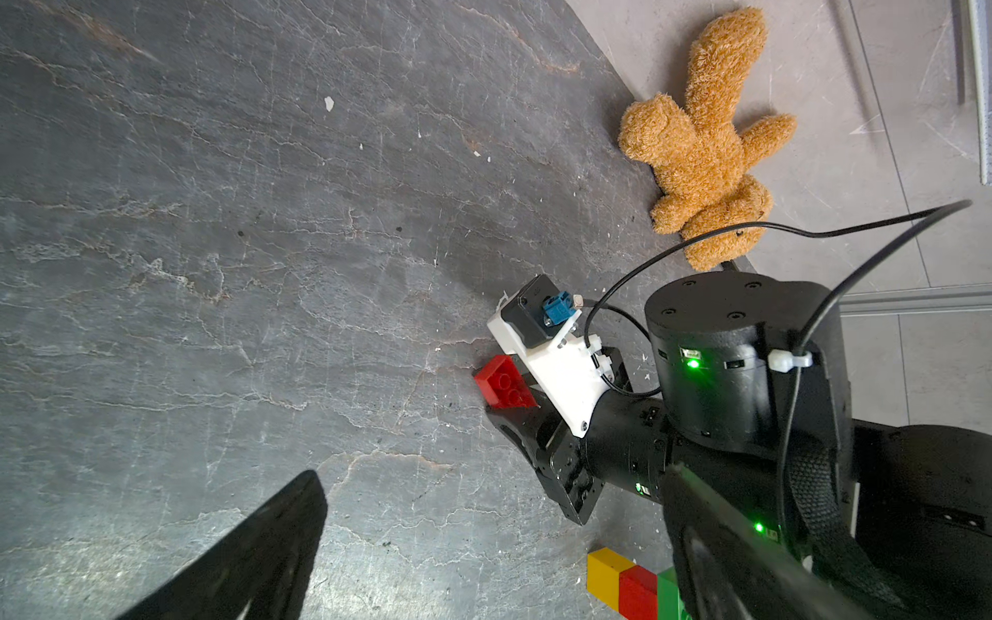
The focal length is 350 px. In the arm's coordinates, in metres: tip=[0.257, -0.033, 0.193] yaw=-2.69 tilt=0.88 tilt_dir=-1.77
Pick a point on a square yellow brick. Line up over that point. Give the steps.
Square yellow brick: pixel (604, 564)
Where the gripper would land: (340, 417)
Gap right in the picture ≈ 0.257 m
Gap up in the picture ≈ -0.153 m
Picture right, in the arm's axes = (cos(yaw), sin(yaw)) = (cos(-2.69), sin(-2.69)) = (-0.900, -0.436)
Picture up, in the arm's axes = (-sin(yaw), cos(yaw)) = (0.436, -0.900)
Move = gap right × picture right + gap up × picture up = 0.257 × (-0.900, -0.436) + (-0.153) × (0.436, -0.900) = (-0.298, 0.026) m
New position = tip + move = (0.257, -0.033) + (-0.298, 0.026) = (-0.041, -0.007) m
Length of the move = √((-0.298)² + 0.026²) = 0.299 m
Lined up already (within 0.02 m)? 0.299 ≥ 0.02, so no
